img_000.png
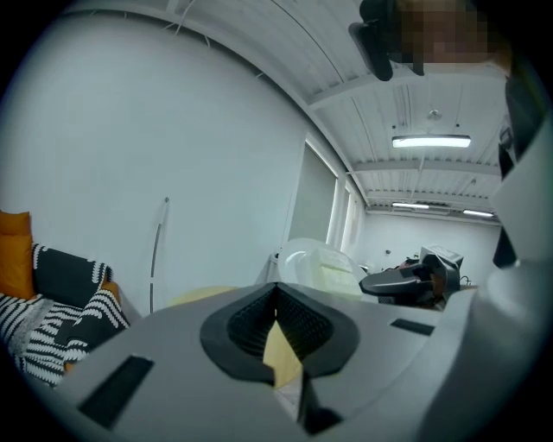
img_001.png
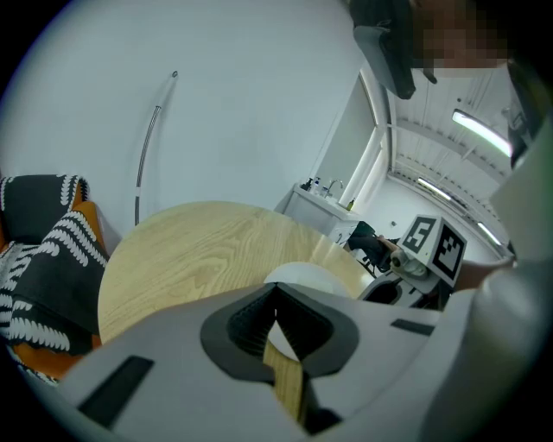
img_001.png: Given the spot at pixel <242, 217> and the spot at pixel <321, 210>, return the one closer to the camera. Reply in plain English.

Pretty sure it's the spot at pixel <242, 217>.

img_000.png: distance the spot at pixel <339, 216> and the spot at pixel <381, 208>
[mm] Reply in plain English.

Roughly 2092 millimeters.

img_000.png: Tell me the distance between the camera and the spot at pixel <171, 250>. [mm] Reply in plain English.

About 695 millimeters.

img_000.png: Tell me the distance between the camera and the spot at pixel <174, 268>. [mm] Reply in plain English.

About 709 millimeters from the camera.

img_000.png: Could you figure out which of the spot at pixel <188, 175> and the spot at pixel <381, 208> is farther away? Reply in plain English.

The spot at pixel <381, 208>, by depth.

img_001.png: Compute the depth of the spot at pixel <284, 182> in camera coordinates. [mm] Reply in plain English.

The camera is 975 millimeters from the spot at pixel <284, 182>.

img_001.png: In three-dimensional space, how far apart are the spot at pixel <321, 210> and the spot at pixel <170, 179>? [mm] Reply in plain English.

The distance is about 904 millimeters.

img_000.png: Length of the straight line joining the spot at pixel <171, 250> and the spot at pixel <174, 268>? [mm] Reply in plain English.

Looks like 122 millimeters.

